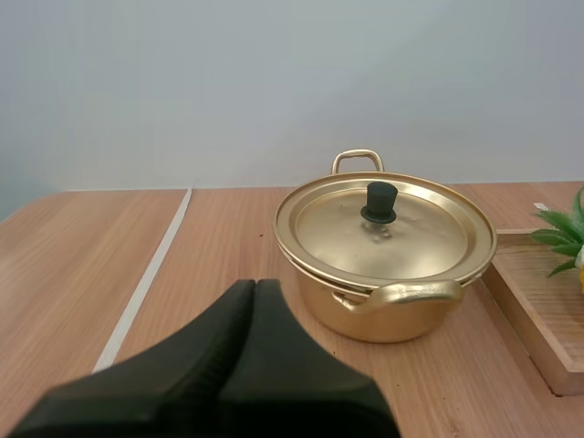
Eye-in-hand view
- object length the black knob @ (381, 200): 1.3 in
- the gold pot @ (383, 307) z-depth: 8.1 in
- the black knob @ (381, 200) width estimate: 0.8 in
